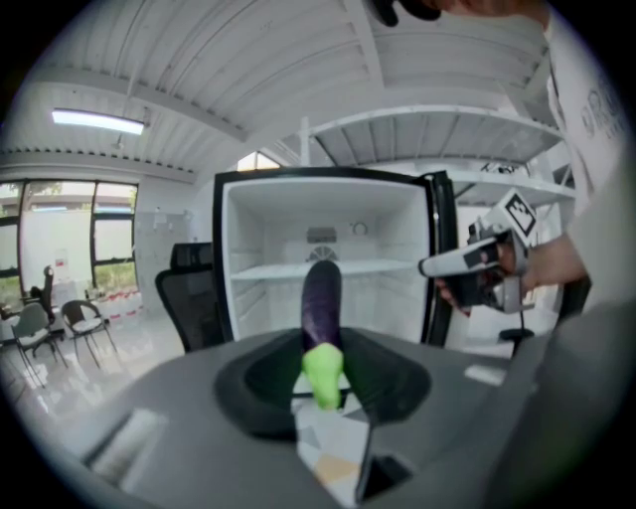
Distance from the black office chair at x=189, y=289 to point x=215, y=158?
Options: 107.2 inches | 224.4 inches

107.2 inches

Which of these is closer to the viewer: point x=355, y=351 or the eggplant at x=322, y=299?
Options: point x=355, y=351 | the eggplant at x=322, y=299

point x=355, y=351

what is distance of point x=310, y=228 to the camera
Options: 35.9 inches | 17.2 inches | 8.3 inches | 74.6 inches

17.2 inches

